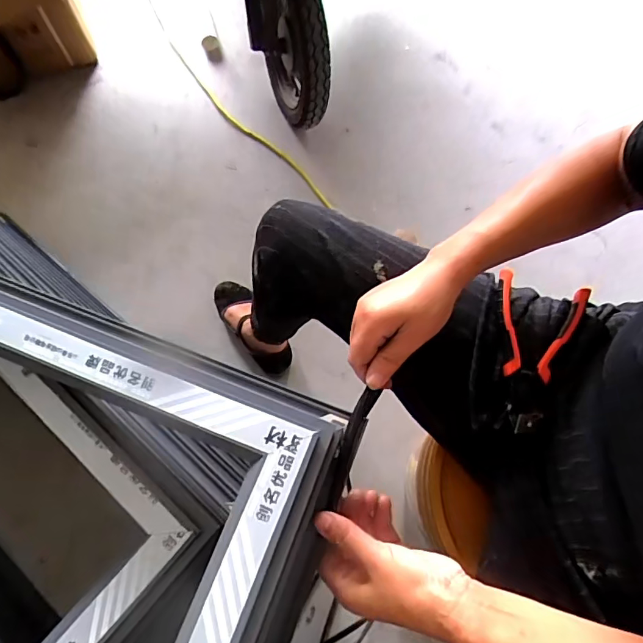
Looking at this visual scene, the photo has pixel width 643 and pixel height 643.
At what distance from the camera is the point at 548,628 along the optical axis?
32.5cm

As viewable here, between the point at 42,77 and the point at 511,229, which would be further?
the point at 42,77

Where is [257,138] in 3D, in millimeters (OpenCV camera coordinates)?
(-170, -483, 1215)

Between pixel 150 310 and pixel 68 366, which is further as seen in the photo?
pixel 150 310

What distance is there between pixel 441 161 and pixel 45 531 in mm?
1168

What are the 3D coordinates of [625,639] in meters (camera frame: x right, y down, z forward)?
(0.216, 0.227, 0.328)

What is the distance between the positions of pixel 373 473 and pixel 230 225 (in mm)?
628

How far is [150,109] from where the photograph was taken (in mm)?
1255

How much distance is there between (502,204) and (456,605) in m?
0.331

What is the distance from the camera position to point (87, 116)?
4.033ft

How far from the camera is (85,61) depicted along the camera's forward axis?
1.285 metres

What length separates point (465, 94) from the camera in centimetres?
120.0

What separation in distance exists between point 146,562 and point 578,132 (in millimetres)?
1270

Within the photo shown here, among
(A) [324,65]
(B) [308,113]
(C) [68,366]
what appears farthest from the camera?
(B) [308,113]

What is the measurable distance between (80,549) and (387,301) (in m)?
0.839

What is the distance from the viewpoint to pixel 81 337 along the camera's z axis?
367mm

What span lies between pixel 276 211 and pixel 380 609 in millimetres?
400

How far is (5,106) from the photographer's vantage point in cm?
126.9

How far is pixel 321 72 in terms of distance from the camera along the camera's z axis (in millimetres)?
948

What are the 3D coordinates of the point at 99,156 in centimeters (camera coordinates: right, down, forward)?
(-55.0, -40.8, 113.7)

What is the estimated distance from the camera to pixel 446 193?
1.117 m

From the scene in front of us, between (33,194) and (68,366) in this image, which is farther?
(33,194)

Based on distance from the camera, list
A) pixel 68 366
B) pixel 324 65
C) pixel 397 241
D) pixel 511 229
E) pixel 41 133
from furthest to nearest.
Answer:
pixel 41 133 > pixel 324 65 > pixel 397 241 > pixel 511 229 > pixel 68 366
